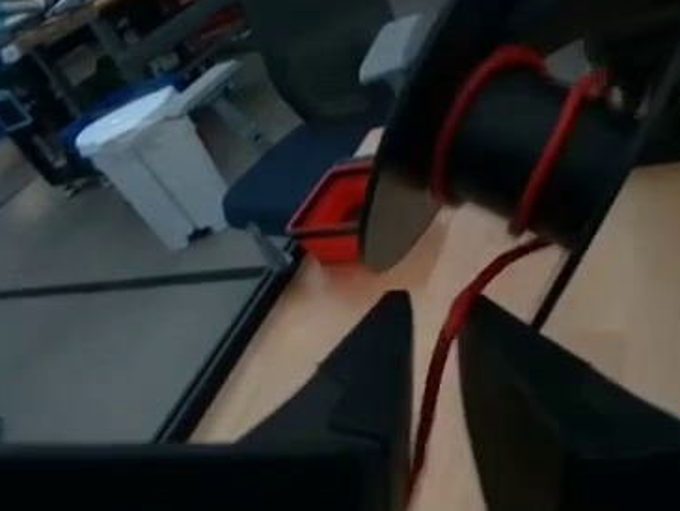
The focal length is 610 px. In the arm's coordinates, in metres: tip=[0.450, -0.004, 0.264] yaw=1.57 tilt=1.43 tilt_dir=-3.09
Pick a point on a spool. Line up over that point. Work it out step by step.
Spool: pixel (531, 138)
Spot straight below the gripper: below the image
Error right in the image ≈ 0.025 m
Error up in the image ≈ 0.005 m
Image right, in the arm's axes = (cos(yaw), sin(yaw)) = (cos(1.57), sin(1.57)) = (0.001, 1.000)
Image up, in the arm's axes = (-sin(yaw), cos(yaw)) = (-1.000, 0.001)
Move = error right × image right + error up × image up = 0.025 × (0.001, 1.000) + 0.005 × (-1.000, 0.001) = (-0.005, 0.025) m
Goal = tip + move = (0.450, -0.004) + (-0.005, 0.025) = (0.445, 0.021) m
Distance to move = √((-0.005)² + 0.025²) = 0.025 m
Lined up to begin with (within 0.02 m)? 0.025 ≥ 0.02, so no
